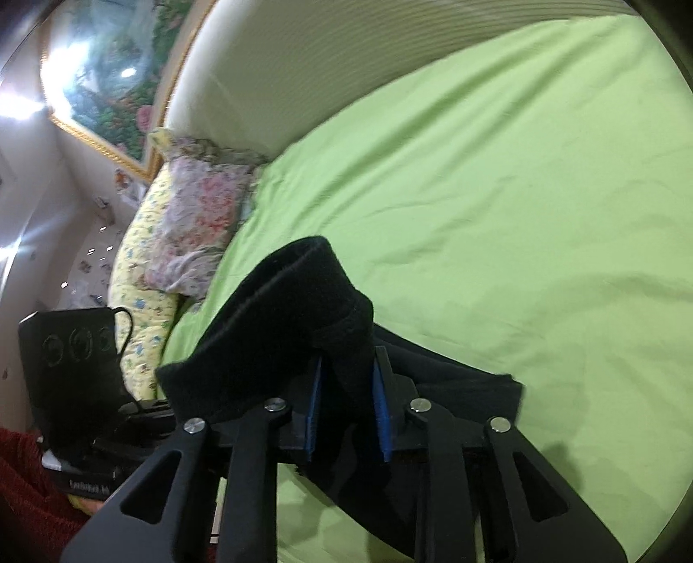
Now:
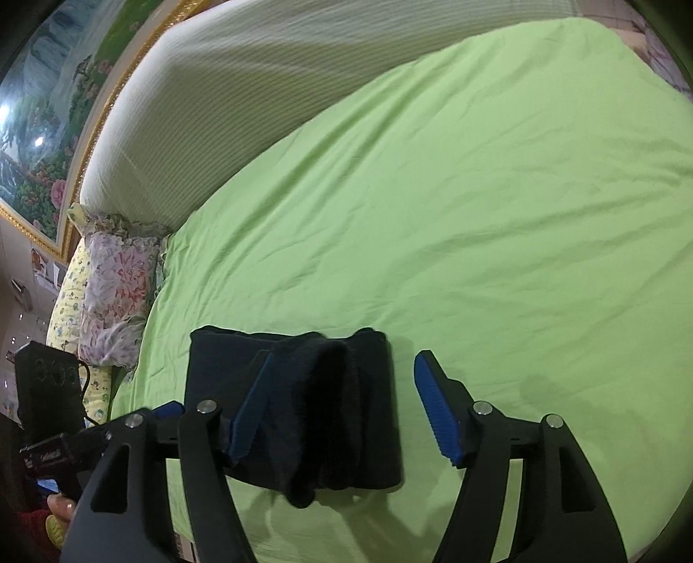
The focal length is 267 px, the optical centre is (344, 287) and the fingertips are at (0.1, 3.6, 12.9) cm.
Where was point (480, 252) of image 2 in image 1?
[664, 312]
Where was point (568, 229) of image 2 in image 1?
out of view
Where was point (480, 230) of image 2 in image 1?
[669, 279]
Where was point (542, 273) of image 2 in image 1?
out of view
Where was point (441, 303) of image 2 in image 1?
[604, 368]
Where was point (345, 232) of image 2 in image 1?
[489, 209]
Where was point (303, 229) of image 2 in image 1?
[430, 189]
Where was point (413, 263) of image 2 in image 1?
[580, 291]
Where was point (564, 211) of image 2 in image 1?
out of view
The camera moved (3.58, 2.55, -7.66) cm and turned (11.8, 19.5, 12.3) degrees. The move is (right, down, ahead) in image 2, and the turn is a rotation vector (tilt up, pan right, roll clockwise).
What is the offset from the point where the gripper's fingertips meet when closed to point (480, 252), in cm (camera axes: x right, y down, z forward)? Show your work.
Same point in image 1: (664, 312)
Lens distortion: too large to triangulate
Estimated depth ≈ 20.1 cm
Right of the camera ≈ 11.4 cm
Down from the camera ≈ -2.9 cm
From the fingertips = (right, down, depth) − fingertips = (11.4, -2.9, 20.1) − (0.1, 3.6, 12.9) = (11.3, -6.5, 7.2) cm
Between the fingers? no
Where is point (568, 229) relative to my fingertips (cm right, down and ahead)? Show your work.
Same point in image 1: out of view, so can't triangulate
Estimated depth ≈ 16.4 cm
Right of the camera ≈ 19.4 cm
Down from the camera ≈ -4.9 cm
From the fingertips = (right, down, depth) − fingertips = (19.4, -4.9, 16.4) − (0.1, 3.6, 12.9) = (19.3, -8.5, 3.5) cm
Between the fingers? no
